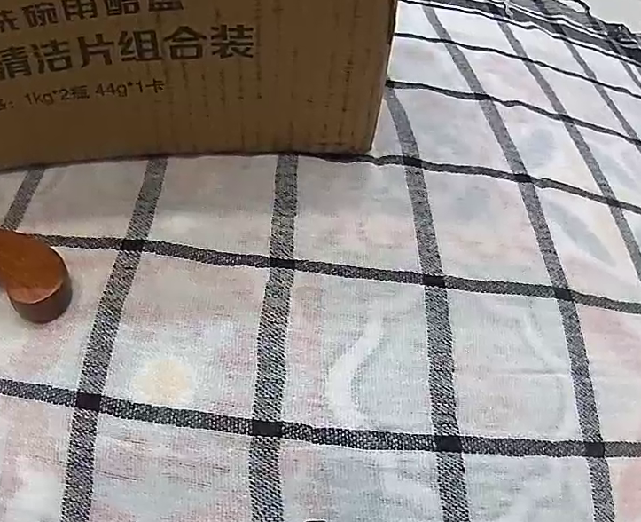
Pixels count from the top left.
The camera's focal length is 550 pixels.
point (x=450, y=484) distance to camera	14.3 cm.
camera depth of point (x=126, y=321)	16.2 cm.
sensor-to-point (x=329, y=521) distance	13.2 cm.
closer to camera (point (x=526, y=419) vs point (x=535, y=312))	Point (x=526, y=419).
